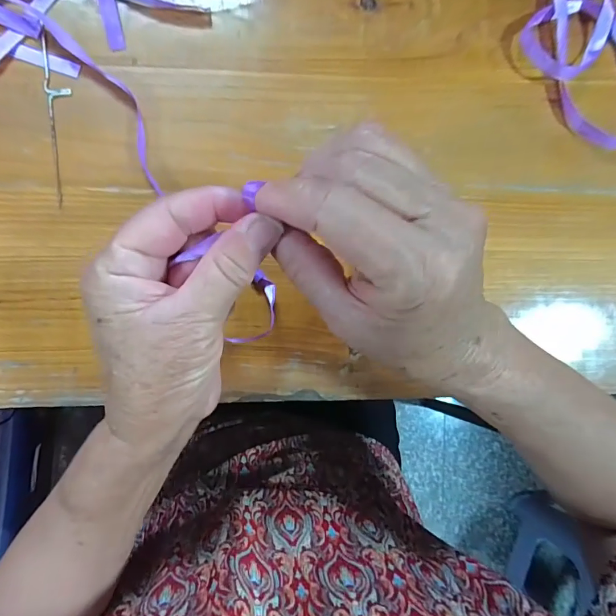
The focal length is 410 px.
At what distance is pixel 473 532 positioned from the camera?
1.08 meters

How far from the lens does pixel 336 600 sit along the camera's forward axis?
0.24 meters

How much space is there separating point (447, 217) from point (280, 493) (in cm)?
25.6

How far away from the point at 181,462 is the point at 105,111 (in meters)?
0.31

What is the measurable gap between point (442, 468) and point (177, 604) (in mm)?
993

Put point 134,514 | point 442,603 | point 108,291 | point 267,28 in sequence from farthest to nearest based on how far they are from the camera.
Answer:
point 267,28
point 442,603
point 134,514
point 108,291

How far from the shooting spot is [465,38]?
1.013ft

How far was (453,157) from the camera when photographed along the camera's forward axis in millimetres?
301

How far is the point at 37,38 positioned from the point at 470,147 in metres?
0.30

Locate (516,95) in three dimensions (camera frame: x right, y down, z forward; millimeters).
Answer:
(147, -151, 315)

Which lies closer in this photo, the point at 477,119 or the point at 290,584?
the point at 290,584

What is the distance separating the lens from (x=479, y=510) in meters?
1.09

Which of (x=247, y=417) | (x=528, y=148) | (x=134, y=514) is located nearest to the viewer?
(x=134, y=514)

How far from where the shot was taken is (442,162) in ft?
0.98

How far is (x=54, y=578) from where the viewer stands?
0.20 metres

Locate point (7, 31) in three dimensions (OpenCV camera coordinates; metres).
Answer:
(-0.195, -0.178, 0.250)

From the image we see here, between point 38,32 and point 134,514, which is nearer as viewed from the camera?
point 134,514

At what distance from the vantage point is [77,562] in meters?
0.20

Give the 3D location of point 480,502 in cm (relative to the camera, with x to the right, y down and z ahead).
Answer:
(44.3, 51.5, 109.5)

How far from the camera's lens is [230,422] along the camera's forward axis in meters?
0.44

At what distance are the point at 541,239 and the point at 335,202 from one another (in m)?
0.22

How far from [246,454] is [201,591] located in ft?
0.44
